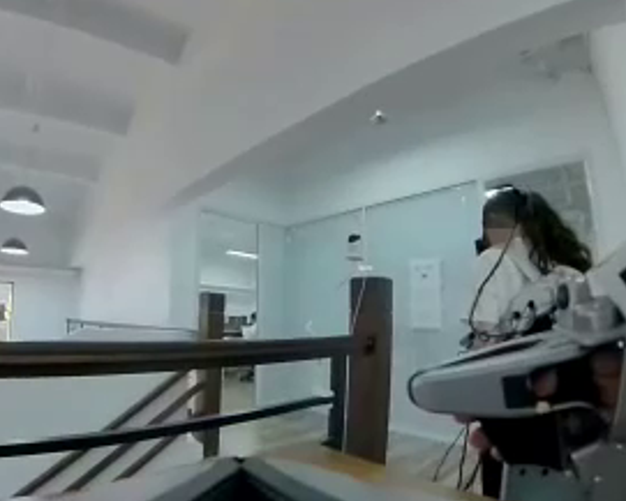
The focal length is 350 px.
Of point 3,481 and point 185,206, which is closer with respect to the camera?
point 3,481

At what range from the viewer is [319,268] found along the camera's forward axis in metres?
4.507

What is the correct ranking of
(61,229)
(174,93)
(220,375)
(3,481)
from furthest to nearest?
(61,229) > (174,93) > (220,375) > (3,481)

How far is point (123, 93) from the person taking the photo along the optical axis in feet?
12.535

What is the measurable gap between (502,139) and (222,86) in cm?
256.0

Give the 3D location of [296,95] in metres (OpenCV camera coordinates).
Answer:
(-0.074, -0.933, 2.042)

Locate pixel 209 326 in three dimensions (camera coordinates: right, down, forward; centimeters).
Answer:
(-77.5, 57.7, 249.8)

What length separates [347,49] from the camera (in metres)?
1.810

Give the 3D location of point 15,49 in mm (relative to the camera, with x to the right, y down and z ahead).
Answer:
(-2999, -2272, 2608)

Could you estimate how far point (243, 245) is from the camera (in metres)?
4.678

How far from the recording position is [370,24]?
1.723 metres

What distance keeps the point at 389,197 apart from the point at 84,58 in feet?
12.239

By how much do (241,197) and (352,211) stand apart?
1.398m

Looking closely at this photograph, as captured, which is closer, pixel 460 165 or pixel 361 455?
pixel 361 455

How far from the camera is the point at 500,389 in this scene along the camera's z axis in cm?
18.4

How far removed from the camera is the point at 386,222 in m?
3.985

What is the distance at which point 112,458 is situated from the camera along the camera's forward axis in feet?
5.942

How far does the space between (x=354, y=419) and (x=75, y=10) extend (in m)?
4.072

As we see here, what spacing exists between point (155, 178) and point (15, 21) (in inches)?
86.93

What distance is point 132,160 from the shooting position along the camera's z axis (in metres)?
4.063

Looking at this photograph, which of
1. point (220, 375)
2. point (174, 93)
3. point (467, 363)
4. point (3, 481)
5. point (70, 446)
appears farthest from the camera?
point (174, 93)

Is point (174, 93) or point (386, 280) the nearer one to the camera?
point (386, 280)

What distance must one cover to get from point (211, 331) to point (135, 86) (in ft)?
10.667
